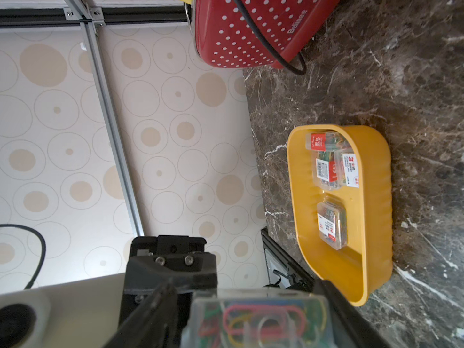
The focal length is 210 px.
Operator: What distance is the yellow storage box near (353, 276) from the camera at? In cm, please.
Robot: 34.7 centimetres
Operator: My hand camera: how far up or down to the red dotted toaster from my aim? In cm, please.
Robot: Up: 14.1 centimetres
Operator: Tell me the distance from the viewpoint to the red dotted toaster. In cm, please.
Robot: 27.9 centimetres
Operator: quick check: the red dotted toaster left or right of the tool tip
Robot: Right
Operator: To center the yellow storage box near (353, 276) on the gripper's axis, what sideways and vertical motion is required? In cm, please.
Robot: Right: 17.4 centimetres, then down: 21.0 centimetres
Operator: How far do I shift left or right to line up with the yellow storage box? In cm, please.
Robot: Right: 17.4 centimetres
